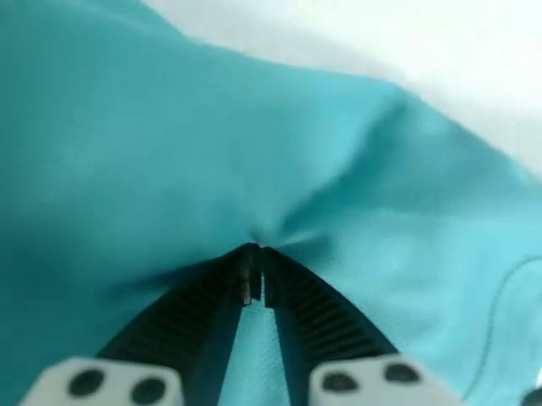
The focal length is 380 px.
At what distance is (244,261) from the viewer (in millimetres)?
124

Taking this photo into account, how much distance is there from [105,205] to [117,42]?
0.051 meters

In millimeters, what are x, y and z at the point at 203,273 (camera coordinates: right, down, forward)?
(-20, 21, 117)

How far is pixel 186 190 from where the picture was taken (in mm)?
131

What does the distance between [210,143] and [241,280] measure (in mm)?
46

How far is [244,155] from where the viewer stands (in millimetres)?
131

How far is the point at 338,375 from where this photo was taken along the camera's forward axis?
7.4cm

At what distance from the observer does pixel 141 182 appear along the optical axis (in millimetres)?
128

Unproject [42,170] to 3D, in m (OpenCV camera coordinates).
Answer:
(-0.072, -0.010, 0.122)

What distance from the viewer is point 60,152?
4.79 inches

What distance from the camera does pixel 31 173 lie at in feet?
0.400

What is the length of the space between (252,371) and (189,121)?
9.1 cm

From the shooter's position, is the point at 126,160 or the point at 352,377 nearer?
the point at 352,377

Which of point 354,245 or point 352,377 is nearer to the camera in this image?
point 352,377

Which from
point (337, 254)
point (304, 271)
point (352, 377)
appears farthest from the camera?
point (337, 254)

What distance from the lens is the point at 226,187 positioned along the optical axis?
0.132 meters

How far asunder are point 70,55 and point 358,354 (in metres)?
0.116

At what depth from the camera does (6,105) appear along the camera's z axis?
0.117m

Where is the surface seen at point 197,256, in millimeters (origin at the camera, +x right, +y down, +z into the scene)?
(-26, 19, 135)

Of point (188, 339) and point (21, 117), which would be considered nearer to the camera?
point (188, 339)

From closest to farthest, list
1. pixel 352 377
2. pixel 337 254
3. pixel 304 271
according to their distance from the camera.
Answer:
pixel 352 377 < pixel 304 271 < pixel 337 254

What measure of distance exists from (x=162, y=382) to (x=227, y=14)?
109 mm

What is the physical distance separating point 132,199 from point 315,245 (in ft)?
0.216
